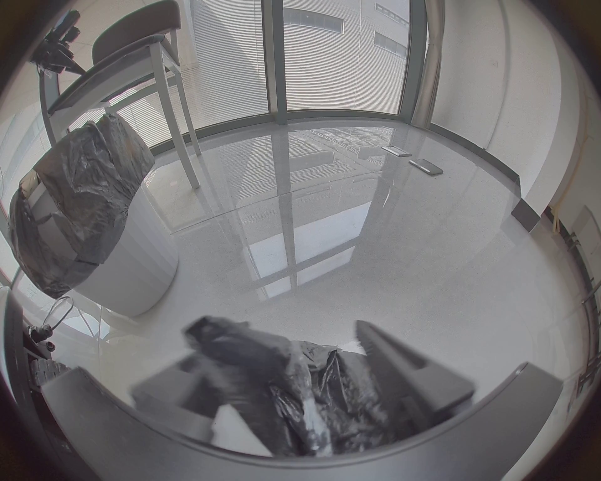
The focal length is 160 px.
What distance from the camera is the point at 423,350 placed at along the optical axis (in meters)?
0.194
